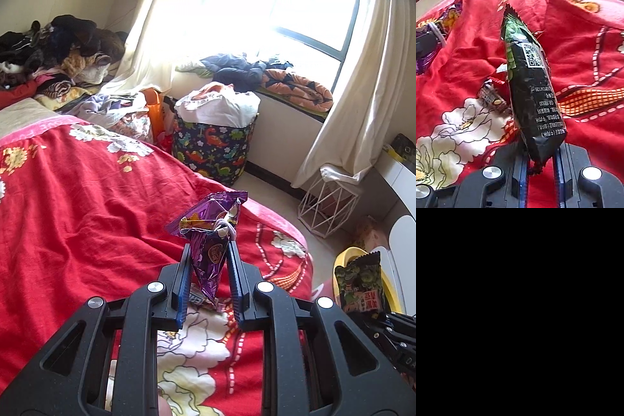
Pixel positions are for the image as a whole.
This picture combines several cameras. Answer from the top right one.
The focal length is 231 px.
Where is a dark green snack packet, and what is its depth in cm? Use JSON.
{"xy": [531, 84], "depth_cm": 9.5}
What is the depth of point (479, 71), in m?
0.34
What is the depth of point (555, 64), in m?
0.31
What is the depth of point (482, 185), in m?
0.07
